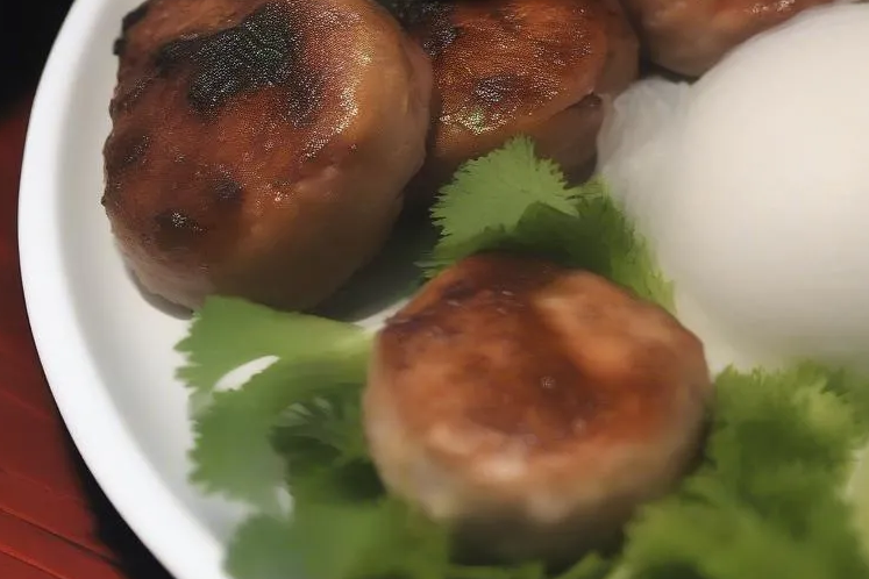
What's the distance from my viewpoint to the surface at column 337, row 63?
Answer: 27.1 centimeters
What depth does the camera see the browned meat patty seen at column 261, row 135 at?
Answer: 26.9 centimeters
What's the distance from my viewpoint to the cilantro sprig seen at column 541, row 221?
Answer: 26.5 centimeters
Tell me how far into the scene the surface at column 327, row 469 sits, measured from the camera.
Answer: 24.8 centimeters
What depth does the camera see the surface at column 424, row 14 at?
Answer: 29.8 centimeters
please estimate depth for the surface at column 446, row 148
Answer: 28.2 centimeters
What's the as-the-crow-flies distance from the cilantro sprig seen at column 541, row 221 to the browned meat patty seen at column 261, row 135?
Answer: 4.4 centimeters
